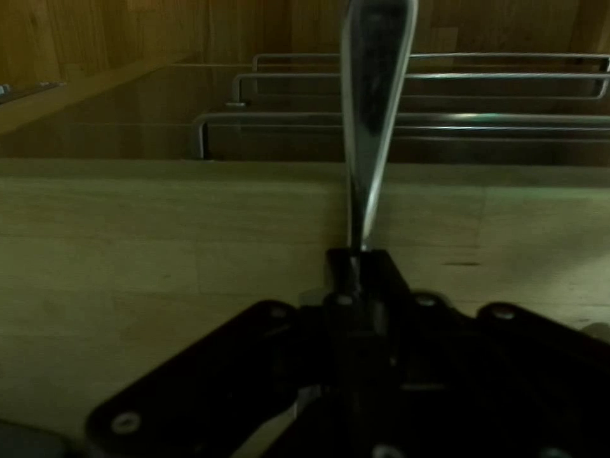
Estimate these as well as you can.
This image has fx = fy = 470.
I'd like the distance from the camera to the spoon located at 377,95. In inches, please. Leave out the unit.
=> 5.8
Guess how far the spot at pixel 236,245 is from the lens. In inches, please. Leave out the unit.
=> 6.4
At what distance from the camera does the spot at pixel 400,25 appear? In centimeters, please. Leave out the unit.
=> 14.1
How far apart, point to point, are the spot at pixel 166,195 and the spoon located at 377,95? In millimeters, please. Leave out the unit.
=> 76
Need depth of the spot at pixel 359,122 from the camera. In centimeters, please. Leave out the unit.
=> 14.9
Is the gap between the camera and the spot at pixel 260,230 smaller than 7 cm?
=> No.
